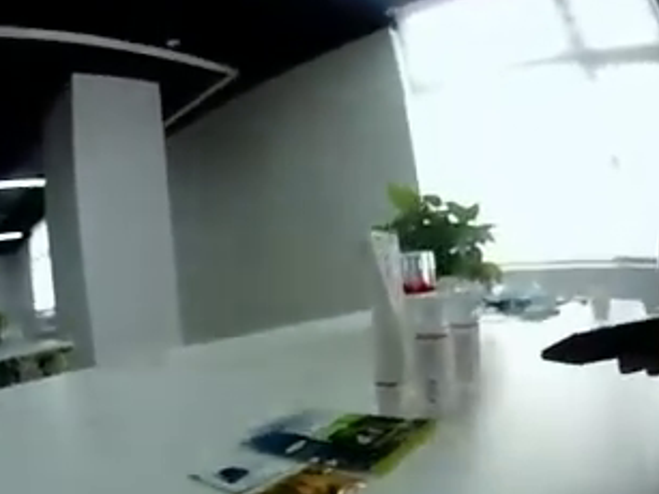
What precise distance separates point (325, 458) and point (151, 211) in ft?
9.400

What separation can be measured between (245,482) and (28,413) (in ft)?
1.529

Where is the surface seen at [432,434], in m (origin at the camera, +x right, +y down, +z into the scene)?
(0.096, 0.160, 0.372)

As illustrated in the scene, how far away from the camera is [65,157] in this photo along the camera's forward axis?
262.7cm

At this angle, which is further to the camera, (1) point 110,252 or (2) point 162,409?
(1) point 110,252

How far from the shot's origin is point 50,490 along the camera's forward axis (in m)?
0.282

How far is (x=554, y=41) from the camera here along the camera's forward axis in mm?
2184

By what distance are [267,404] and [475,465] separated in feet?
0.945

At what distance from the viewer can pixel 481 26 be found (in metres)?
2.427

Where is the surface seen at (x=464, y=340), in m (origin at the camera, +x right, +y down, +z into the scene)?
(0.145, 0.092, 0.461)

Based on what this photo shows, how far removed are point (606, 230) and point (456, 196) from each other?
87.5 cm

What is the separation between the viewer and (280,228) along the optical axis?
3.151 metres

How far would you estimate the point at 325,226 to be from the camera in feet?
9.662

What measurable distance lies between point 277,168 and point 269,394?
107.12 inches

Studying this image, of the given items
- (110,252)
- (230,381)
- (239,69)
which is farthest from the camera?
(239,69)

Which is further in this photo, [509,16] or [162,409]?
[509,16]

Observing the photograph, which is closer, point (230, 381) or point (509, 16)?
point (230, 381)

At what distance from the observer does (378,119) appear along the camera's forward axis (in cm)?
274.4

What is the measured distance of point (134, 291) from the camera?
2.719 m

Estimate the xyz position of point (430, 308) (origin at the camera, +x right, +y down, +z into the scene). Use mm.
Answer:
(98, 56, 433)

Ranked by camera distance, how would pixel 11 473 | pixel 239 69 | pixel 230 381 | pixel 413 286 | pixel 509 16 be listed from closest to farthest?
pixel 11 473 → pixel 413 286 → pixel 230 381 → pixel 509 16 → pixel 239 69

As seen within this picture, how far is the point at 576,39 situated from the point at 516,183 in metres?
0.968

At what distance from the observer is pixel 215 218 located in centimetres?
352.6
